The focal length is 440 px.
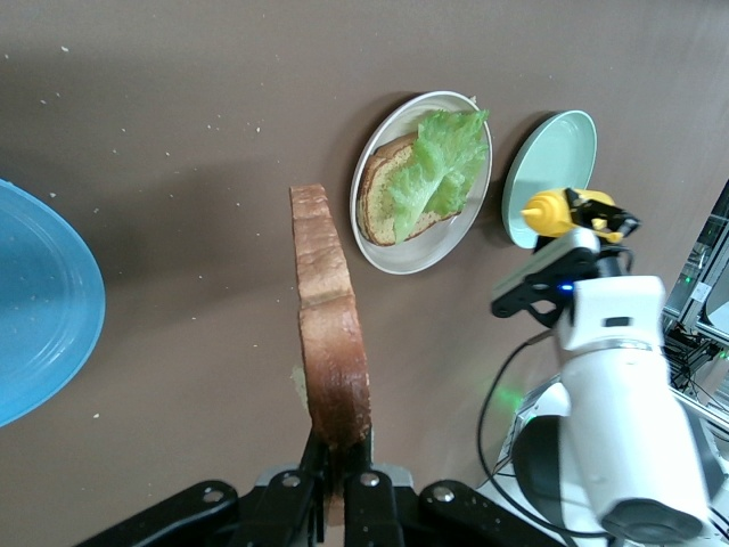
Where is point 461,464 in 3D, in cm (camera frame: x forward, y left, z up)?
(95.0, -20.2, -40.2)

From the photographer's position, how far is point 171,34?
0.949 ft

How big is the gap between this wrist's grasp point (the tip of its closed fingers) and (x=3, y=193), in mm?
252

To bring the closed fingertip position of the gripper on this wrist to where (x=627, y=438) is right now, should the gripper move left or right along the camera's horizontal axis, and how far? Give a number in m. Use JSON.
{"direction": "right", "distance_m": 0.203}

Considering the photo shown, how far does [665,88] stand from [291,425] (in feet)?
2.693

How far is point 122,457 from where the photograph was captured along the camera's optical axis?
1.351 feet

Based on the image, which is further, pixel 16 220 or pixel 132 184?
pixel 132 184

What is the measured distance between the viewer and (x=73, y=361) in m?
0.321

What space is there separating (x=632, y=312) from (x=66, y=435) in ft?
1.573

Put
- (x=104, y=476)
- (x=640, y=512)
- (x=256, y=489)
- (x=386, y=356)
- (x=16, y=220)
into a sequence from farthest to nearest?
(x=386, y=356), (x=104, y=476), (x=640, y=512), (x=16, y=220), (x=256, y=489)

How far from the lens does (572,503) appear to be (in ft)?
1.207

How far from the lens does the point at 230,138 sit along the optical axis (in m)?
0.343

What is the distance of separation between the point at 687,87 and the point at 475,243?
1.871ft

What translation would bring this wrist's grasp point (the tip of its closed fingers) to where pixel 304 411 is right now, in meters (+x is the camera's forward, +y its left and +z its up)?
(0.383, 0.069, -0.103)

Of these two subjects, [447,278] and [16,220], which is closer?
[16,220]

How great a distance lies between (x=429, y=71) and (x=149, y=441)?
45.2 cm

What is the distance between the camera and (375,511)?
9.9 cm

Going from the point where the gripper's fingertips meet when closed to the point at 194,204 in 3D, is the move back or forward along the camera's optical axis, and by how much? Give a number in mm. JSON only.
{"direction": "forward", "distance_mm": 184}

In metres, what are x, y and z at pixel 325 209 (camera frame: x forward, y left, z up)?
(0.193, 0.019, 0.030)

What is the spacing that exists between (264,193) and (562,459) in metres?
0.346

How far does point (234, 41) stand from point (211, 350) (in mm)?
266

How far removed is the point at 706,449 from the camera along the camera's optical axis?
343 mm

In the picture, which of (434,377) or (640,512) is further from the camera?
(434,377)

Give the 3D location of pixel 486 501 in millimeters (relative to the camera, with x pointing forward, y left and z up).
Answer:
(105, -28, -54)

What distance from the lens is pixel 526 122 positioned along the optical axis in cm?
56.1

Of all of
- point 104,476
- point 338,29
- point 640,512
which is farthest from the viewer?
point 104,476

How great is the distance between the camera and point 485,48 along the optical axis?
46.3cm
